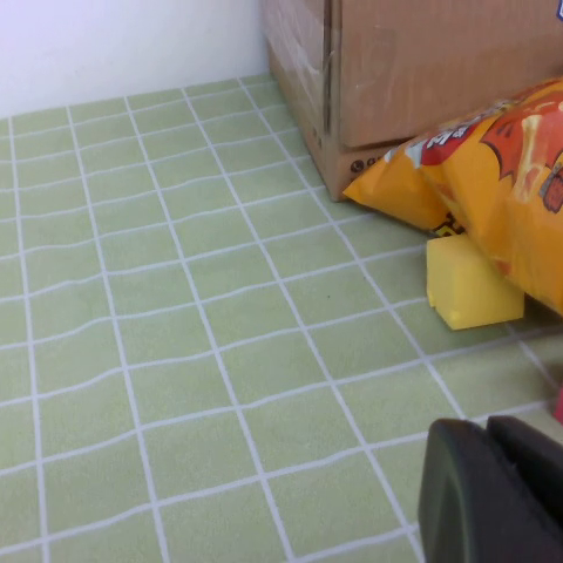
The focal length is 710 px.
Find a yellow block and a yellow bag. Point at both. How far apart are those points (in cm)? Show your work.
Yellow block: at (473, 280), depth ≈ 34.8 cm
Yellow bag: at (509, 163), depth ≈ 30.4 cm
Gap in the image plane ≈ 4.9 cm
Depth gap = 34.8 - 30.4 = 4.4 cm
Distance = √(gap in the image plane² + depth gap²) = √(4.9² + 4.4²) = 6.6 cm
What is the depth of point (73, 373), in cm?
37.8
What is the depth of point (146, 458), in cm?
33.2
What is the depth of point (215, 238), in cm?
45.2
